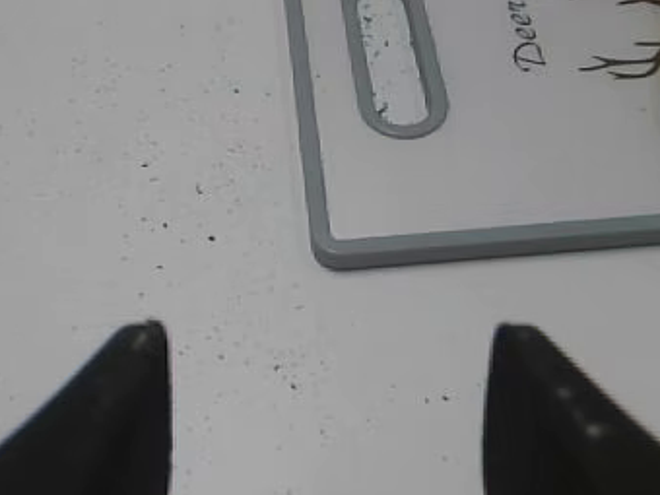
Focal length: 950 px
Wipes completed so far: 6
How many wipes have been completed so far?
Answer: So far, 6 wipes have been completed.
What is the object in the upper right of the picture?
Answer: It is a white board with a grey rim and a slot-shaped handle hole.
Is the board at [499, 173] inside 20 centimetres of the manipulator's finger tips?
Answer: no
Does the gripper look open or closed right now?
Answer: Open
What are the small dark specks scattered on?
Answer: The white surface
